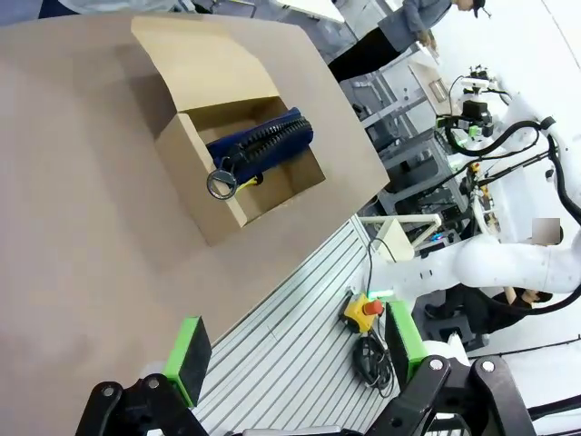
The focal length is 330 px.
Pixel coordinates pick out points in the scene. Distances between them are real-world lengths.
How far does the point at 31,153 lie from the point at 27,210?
77 millimetres

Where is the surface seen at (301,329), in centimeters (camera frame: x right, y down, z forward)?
(2.4, 24.7, 73.7)

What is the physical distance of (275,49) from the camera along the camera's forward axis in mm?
799

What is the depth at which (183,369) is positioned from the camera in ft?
0.35

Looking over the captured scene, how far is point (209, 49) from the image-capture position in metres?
0.51

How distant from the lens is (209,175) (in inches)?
16.34

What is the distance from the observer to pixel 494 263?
26.67 inches

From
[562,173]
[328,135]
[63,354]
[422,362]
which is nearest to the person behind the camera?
[422,362]

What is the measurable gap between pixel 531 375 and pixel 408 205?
1913 mm

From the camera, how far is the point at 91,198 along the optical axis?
1.225ft

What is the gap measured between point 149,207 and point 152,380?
1.235ft

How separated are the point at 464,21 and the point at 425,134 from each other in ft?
5.93

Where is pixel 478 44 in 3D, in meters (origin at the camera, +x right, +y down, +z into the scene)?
(2.155, -2.048, 2.966)

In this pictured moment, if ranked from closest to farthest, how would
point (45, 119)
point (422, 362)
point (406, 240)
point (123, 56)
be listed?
point (422, 362) → point (45, 119) → point (123, 56) → point (406, 240)

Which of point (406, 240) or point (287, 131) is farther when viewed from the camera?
point (406, 240)

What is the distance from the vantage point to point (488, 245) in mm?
702

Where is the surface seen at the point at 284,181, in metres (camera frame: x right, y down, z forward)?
(-0.014, -0.082, 0.647)

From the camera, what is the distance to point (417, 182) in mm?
2566

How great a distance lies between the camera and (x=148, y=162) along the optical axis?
45.1 cm

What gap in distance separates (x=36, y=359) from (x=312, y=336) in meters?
0.60

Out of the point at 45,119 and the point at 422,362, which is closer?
the point at 422,362

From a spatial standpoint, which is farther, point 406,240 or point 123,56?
point 406,240

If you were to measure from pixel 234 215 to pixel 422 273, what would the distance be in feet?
1.95
